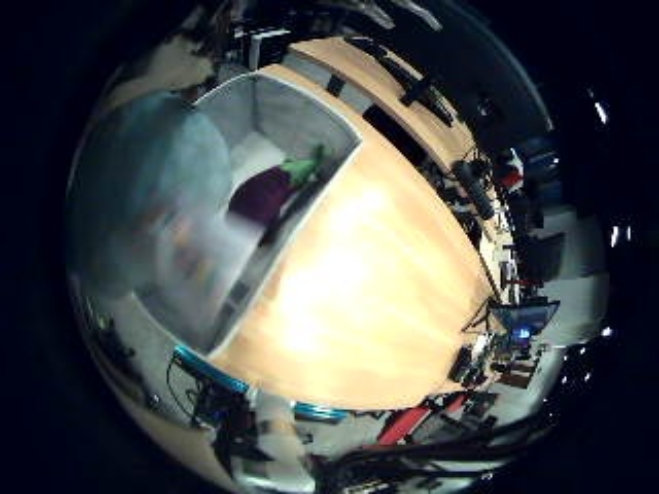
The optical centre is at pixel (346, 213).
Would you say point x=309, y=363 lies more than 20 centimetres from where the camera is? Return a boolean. True
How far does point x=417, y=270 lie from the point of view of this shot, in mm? 410 millimetres
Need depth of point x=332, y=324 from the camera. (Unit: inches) 11.5 inches
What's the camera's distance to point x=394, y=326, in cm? 35.1 centimetres
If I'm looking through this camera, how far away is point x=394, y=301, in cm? 36.3 centimetres
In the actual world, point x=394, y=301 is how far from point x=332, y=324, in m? 0.169 metres
